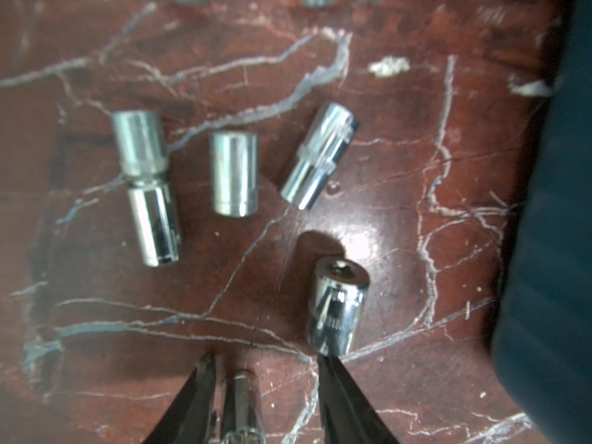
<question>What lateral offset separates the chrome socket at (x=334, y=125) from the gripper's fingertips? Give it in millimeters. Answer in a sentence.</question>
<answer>The TCP must translate sideways to align with the chrome socket at (x=334, y=125), by 16 mm to the right.</answer>
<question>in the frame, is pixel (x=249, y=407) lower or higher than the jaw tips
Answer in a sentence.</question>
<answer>Pixel (x=249, y=407) is lower in the frame.</answer>
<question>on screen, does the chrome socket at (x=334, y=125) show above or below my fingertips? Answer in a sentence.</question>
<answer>The chrome socket at (x=334, y=125) appears above the fingertips in the 2D image.</answer>
